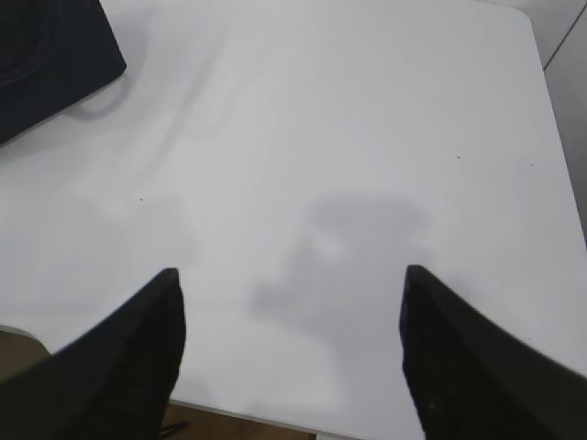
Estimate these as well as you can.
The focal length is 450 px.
Along the gripper's own up/down axis, how far is the lunch bag located at (46,55) from the gripper's pointing line? Roughly is fine.
up 1 inch
left or right for the lunch bag located at (46,55)
left
What is the remaining forward travel for the fingers to reach the lunch bag located at (46,55)? Roughly is fine.
12 inches
